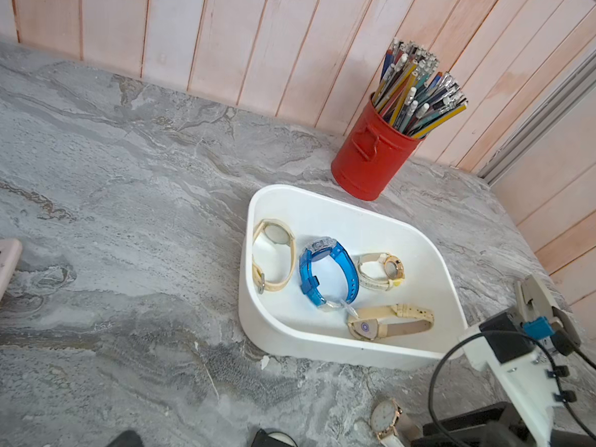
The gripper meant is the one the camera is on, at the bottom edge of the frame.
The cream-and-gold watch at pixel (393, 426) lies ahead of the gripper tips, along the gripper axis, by 14 cm.
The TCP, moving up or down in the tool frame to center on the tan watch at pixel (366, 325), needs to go 14 cm down.
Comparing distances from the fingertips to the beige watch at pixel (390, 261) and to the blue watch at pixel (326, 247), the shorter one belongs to the blue watch.
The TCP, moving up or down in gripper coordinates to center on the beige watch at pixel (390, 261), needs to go 12 cm down.
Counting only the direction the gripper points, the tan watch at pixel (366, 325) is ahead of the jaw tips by 23 cm.
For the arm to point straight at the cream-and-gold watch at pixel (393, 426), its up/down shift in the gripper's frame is 18 cm down.
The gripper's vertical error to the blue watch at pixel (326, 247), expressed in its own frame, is 8 cm down.
